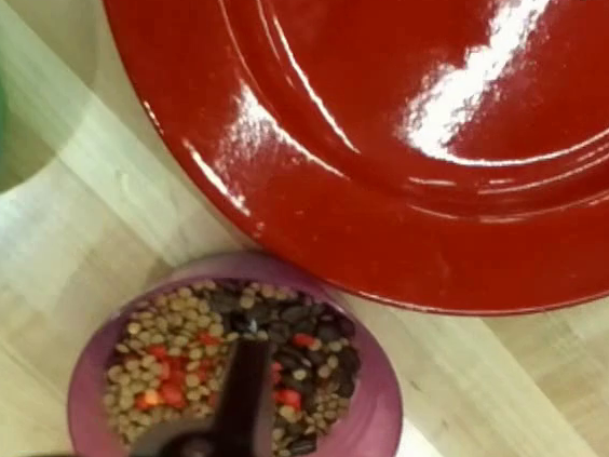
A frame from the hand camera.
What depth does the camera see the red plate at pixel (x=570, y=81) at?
28 centimeters
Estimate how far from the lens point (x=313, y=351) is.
30 centimeters
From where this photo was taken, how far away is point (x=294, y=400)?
30 centimeters
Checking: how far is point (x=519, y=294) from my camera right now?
28 centimeters
